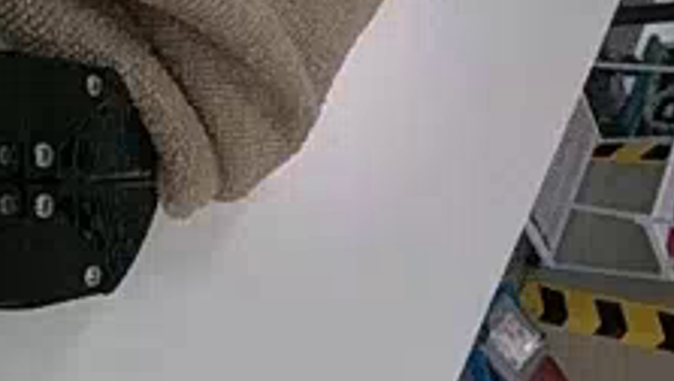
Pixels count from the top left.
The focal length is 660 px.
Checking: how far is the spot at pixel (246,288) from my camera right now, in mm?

270 millimeters.

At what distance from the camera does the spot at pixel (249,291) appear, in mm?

271 millimeters.

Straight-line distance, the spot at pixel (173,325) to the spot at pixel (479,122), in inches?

8.4 inches.

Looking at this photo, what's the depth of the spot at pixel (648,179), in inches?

84.8 inches.

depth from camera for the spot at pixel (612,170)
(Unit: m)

2.255 meters.

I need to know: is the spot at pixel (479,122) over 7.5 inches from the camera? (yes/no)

Yes.

